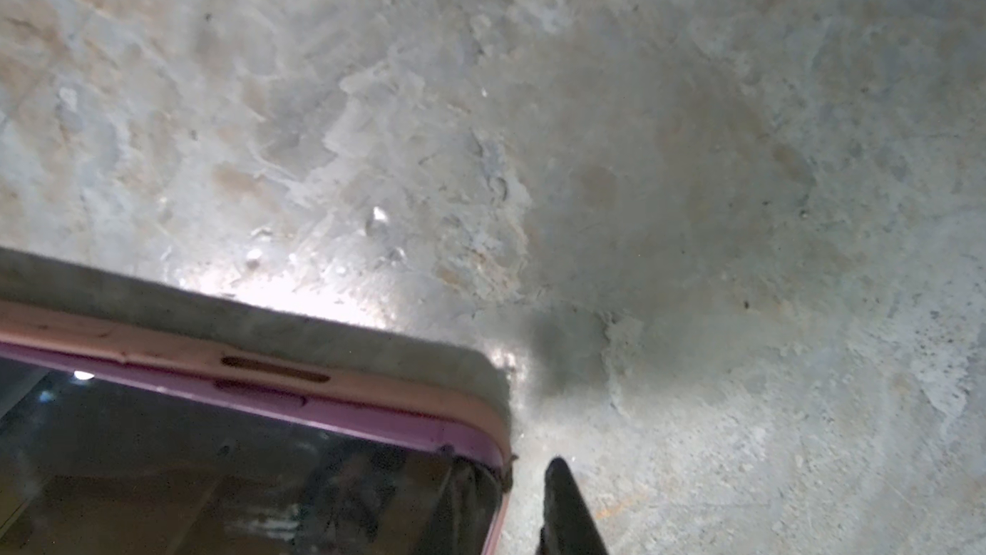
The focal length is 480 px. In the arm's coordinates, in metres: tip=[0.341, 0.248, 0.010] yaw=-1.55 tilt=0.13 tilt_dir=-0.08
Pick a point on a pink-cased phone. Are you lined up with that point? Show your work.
Pink-cased phone: pixel (422, 418)
Where the gripper would land: (499, 439)
Gap right in the picture ≈ -0.016 m
Gap up in the picture ≈ 0.009 m
Picture right, in the arm's axes = (cos(yaw), sin(yaw)) = (cos(-1.55), sin(-1.55)) = (0.021, -1.000)
Picture up, in the arm's axes = (-sin(yaw), cos(yaw)) = (1.000, 0.021)
Move = gap right * picture right + gap up * picture up = -0.016 * (0.021, -1.000) + 0.009 * (1.000, 0.021) = (0.009, 0.016) m
Goal = tip + move = (0.341, 0.248) + (0.009, 0.016) = (0.350, 0.264) m
Length of the move = sqrt(0.009^2 + 0.016^2) = 0.018 m
Lined up (within 0.02 m)? 0.018 < 0.02, so yes
